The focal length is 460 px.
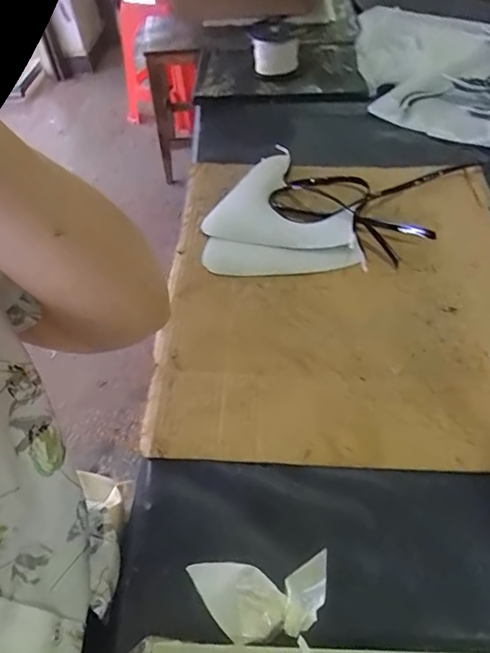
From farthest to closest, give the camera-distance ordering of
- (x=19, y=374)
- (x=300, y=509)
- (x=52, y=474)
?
1. (x=300, y=509)
2. (x=52, y=474)
3. (x=19, y=374)

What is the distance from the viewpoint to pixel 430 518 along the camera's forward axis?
1.077ft

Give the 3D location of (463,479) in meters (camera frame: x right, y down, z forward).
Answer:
(0.165, 0.115, 0.348)

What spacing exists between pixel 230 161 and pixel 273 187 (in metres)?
0.115

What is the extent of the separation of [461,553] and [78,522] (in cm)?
26.6

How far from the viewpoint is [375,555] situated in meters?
0.310

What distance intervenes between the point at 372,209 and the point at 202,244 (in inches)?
8.54

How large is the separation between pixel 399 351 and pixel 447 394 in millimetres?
55

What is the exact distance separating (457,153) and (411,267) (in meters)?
0.261

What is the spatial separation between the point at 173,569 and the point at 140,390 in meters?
0.986

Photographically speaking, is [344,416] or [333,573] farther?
[344,416]

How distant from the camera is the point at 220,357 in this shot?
0.421m

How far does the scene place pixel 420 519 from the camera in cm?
32.8

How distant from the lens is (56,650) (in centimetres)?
28.4

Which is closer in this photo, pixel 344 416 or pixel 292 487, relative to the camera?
pixel 292 487

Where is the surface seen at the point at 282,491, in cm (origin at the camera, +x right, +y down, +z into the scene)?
(2.7, 12.2, 34.2)

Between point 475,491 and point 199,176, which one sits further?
point 199,176

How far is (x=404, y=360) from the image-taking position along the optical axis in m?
0.416

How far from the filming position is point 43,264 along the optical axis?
0.181 meters

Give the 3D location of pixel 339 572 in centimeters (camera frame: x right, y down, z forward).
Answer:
(6.3, 16.3, 30.6)

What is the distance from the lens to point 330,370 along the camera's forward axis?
407mm

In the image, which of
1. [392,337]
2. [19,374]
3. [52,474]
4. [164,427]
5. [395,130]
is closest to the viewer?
[19,374]

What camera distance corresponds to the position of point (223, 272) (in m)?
0.491
